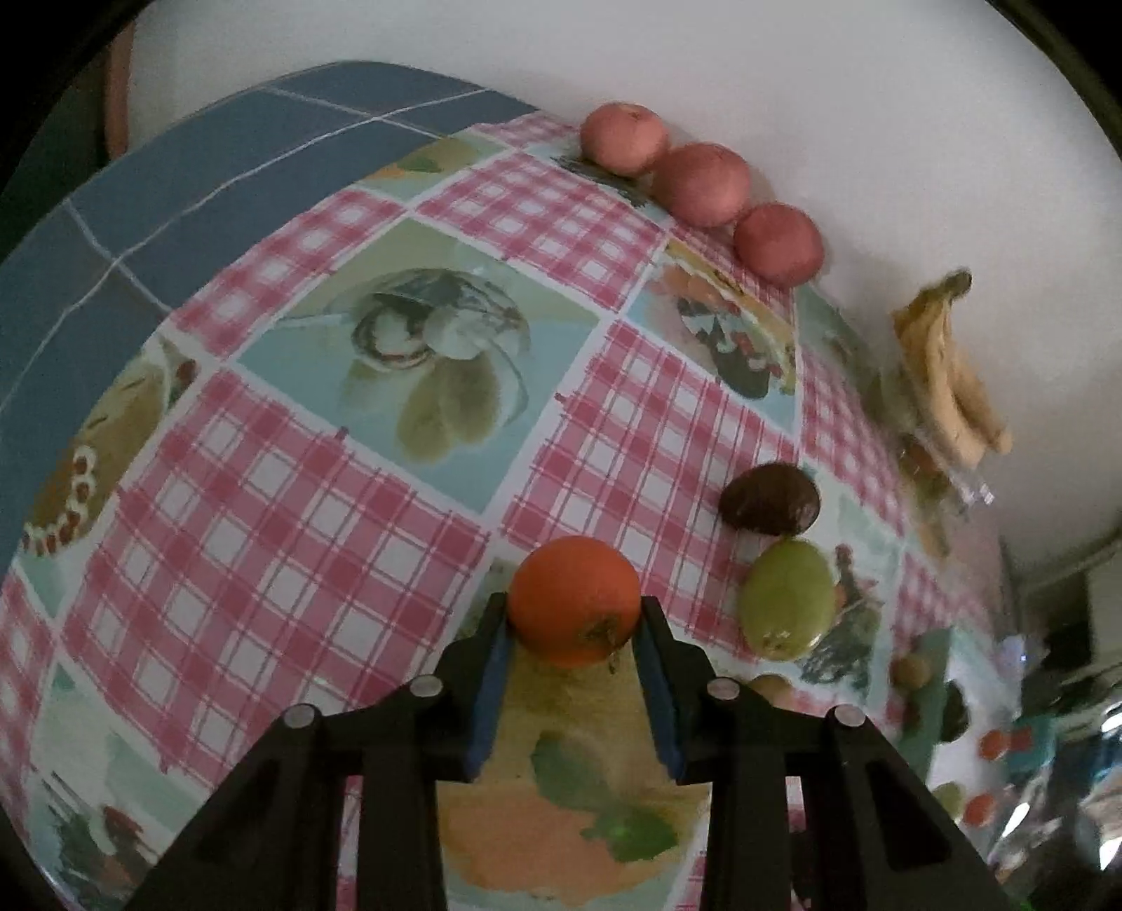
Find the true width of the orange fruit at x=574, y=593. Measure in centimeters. 3.3
